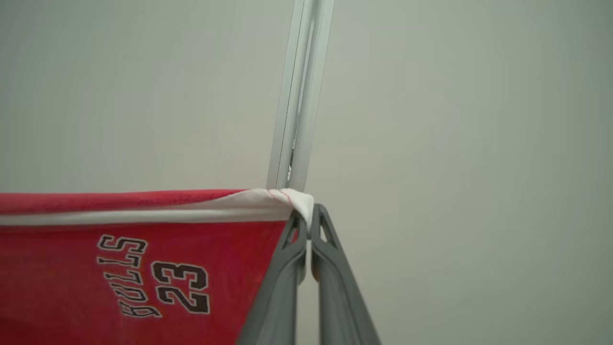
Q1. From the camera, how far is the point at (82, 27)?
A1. 428 mm

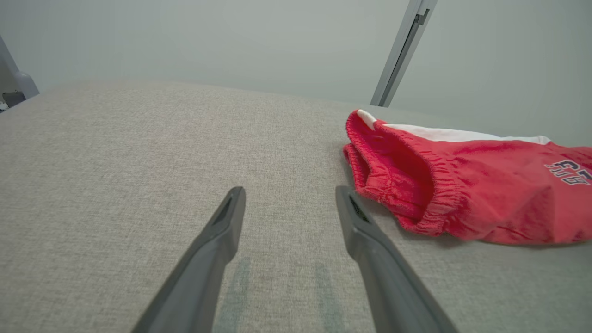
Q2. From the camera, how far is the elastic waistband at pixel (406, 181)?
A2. 171 mm

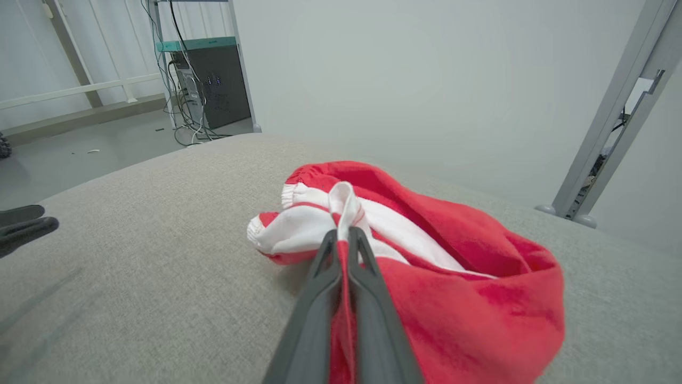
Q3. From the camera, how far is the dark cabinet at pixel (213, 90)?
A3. 1599 mm

